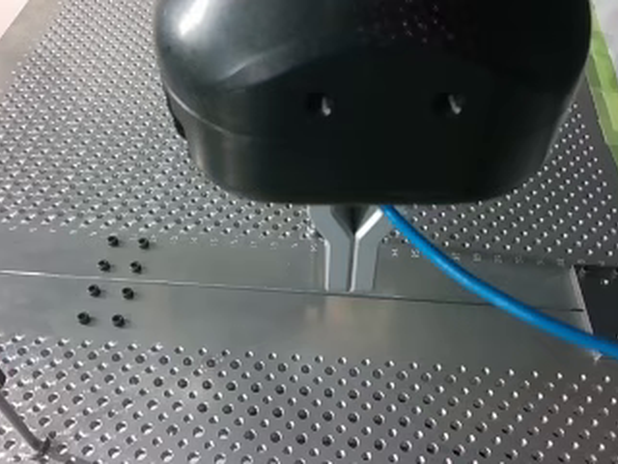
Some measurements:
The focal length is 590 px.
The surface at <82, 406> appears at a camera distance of 46.1 cm.
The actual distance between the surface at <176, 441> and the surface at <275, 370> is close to 9.6 cm.
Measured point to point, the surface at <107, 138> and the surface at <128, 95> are 8.3 cm apart.
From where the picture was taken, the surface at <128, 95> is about 73.8 cm away.
